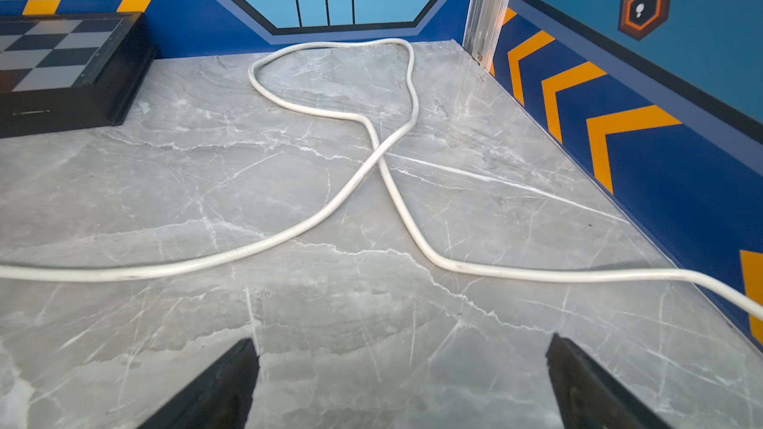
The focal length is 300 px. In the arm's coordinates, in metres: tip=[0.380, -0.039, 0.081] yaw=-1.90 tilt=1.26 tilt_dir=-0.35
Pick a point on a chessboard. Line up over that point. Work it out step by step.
Chessboard: pixel (70, 65)
Going straight down, the gripper lands at: (396, 407)
Error right in the image: about -0.288 m
Error up in the image: about 0.214 m
Image right, in the arm's axes = (cos(yaw), sin(yaw)) = (cos(-1.90), sin(-1.90)) = (-0.323, -0.946)
Image up, in the arm's axes = (-sin(yaw), cos(yaw)) = (0.946, -0.323)
Move = error right * image right + error up * image up = -0.288 * (-0.323, -0.946) + 0.214 * (0.946, -0.323) = (0.295, 0.203) m
New position = tip + move = (0.380, -0.039) + (0.295, 0.203) = (0.675, 0.164) m
Distance to move = sqrt(0.295^2 + 0.203^2) = 0.358 m
Lined up already (within 0.02 m)? 0.358 >= 0.02, so no
